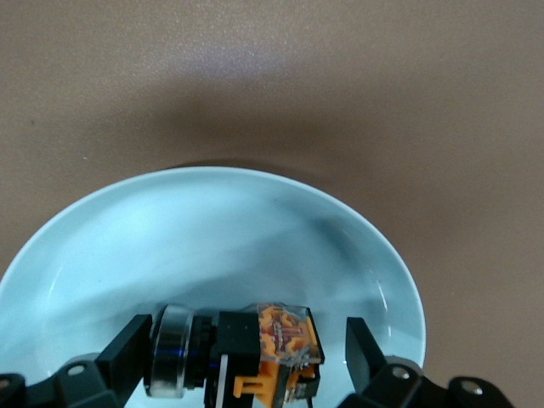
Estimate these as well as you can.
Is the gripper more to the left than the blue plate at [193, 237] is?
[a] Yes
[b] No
[b]
